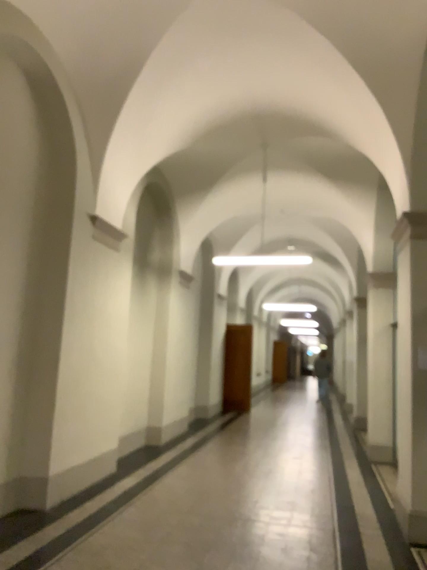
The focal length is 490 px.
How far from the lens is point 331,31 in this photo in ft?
14.9

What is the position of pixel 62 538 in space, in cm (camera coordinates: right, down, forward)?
(-124, 208, 397)

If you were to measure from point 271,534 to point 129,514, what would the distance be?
1348 millimetres

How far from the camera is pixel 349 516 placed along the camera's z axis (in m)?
4.69

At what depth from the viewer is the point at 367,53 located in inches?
177

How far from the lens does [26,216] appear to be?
15.8ft

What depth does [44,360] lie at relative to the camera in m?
4.83

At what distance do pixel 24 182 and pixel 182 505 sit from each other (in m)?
3.57

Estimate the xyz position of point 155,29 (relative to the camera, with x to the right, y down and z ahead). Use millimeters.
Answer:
(-592, -2559, 4891)

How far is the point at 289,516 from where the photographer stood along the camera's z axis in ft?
15.5

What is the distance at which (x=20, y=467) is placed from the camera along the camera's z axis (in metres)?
4.59

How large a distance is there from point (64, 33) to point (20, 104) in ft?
2.55

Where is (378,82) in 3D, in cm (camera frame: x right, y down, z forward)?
(157, -193, 466)

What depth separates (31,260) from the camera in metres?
4.93

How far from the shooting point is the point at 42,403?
15.7 ft
